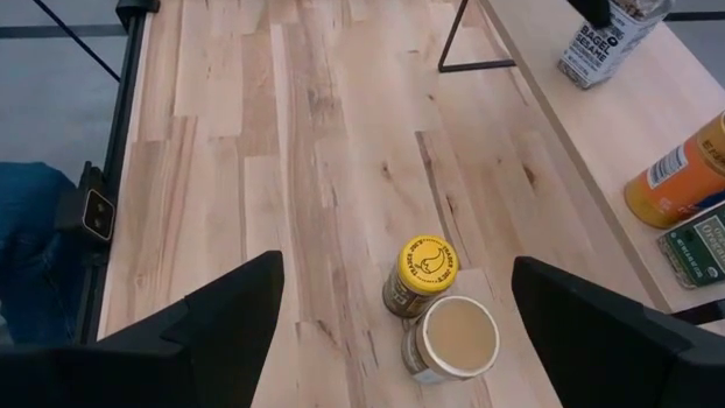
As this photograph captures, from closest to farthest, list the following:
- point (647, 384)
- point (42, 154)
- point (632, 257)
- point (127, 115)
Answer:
point (647, 384), point (632, 257), point (127, 115), point (42, 154)

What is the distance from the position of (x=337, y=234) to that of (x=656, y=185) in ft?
0.961

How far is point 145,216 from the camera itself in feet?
1.383

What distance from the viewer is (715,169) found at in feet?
0.770

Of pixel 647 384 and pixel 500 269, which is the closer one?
pixel 647 384

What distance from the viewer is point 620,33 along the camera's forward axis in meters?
0.304

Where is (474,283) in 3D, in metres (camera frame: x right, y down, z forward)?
(0.123, 0.087, 0.412)

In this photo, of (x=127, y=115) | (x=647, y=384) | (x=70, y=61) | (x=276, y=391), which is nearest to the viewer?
(x=647, y=384)

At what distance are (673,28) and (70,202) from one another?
2571 millimetres

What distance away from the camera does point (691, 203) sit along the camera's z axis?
25.8 cm

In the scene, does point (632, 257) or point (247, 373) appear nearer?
point (247, 373)

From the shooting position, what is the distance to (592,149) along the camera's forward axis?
1.065 feet

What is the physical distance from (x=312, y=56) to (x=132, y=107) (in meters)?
0.255

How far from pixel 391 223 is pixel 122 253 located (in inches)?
11.47

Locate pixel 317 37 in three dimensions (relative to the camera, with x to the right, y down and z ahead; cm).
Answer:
(-6.9, -25.6, 58.3)

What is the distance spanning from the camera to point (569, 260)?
434 mm

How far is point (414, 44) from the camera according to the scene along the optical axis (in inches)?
23.26

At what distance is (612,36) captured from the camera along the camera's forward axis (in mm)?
311

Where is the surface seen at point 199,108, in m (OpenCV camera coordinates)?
(-0.215, -0.125, 0.500)

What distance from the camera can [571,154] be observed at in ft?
1.088

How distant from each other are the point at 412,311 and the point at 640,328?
11.92 inches

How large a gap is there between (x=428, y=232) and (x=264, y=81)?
31.1 cm

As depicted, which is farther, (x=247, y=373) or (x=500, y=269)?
(x=500, y=269)
